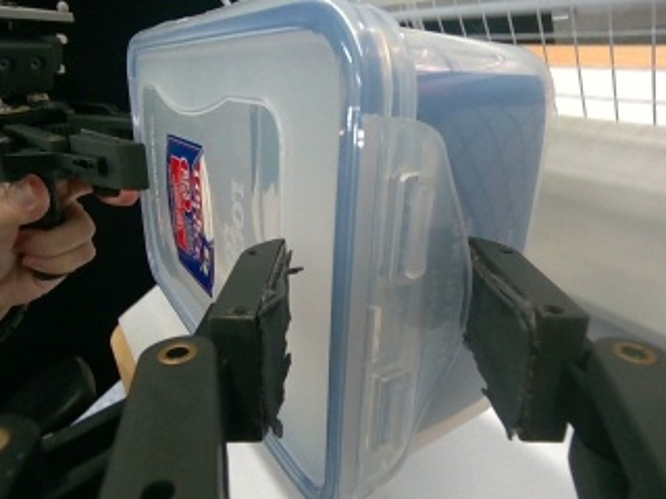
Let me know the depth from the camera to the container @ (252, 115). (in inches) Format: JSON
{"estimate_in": 5.5}
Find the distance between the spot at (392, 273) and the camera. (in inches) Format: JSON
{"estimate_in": 3.6}
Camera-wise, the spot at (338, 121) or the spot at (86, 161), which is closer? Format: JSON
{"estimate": "spot at (338, 121)"}
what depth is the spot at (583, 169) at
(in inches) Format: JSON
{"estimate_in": 12.7}
